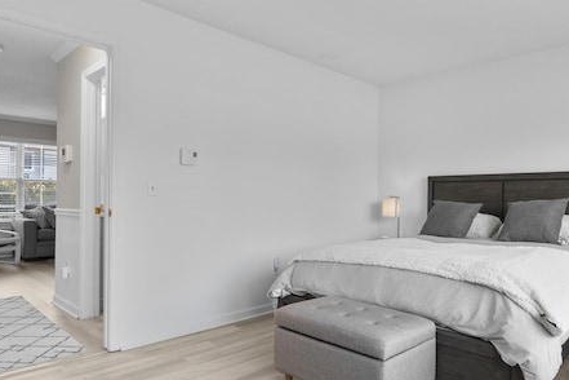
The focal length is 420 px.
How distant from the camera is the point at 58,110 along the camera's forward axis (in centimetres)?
465

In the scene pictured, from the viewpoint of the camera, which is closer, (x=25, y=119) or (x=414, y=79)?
(x=414, y=79)

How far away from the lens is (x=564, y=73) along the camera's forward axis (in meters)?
3.51

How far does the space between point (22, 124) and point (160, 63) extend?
247 inches

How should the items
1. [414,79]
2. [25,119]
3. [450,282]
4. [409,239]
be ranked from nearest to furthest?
1. [450,282]
2. [409,239]
3. [414,79]
4. [25,119]

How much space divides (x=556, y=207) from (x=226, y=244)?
9.04ft

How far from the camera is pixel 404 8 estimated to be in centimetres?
303

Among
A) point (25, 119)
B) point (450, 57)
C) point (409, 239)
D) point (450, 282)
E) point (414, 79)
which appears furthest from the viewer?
point (25, 119)

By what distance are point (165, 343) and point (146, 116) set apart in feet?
5.43

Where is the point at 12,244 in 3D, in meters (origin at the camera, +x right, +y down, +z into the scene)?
(-3.86, 0.80, 6.54)

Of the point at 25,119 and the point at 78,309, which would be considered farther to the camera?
the point at 25,119

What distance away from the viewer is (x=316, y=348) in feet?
6.57

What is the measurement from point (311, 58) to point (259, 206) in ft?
5.12

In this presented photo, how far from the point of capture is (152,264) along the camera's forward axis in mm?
3215

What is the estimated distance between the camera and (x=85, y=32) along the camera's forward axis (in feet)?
9.66

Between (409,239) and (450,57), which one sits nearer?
(409,239)

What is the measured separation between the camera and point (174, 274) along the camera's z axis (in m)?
3.33

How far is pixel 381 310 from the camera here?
2113 millimetres

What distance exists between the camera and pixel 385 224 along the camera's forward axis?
5.01m

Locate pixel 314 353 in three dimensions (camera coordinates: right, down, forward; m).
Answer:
(0.15, 0.79, 2.01)

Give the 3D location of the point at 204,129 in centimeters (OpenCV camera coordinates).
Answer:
(-63, -48, 349)

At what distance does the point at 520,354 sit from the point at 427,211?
2.93 meters

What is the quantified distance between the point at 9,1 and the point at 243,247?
7.46 ft
